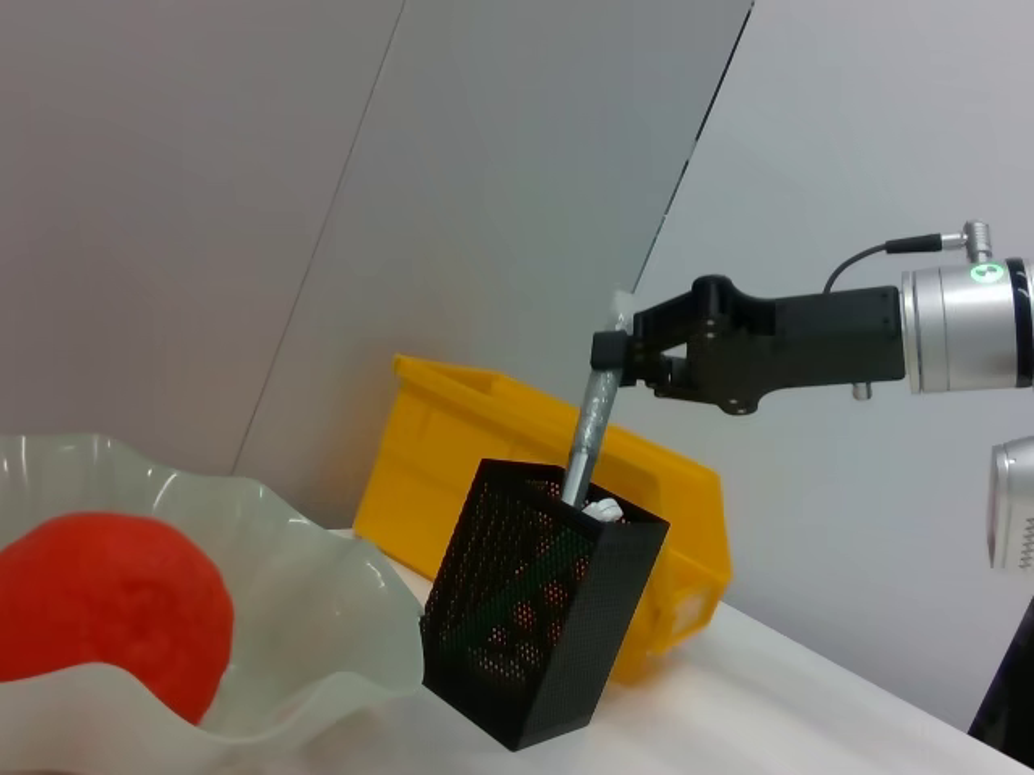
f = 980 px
gripper opening for the pen holder at (540, 582) - 93 mm.
distance camera to the pen holder at (540, 582) - 432 mm.
the small pale eraser at (605, 509) depth - 423 mm.
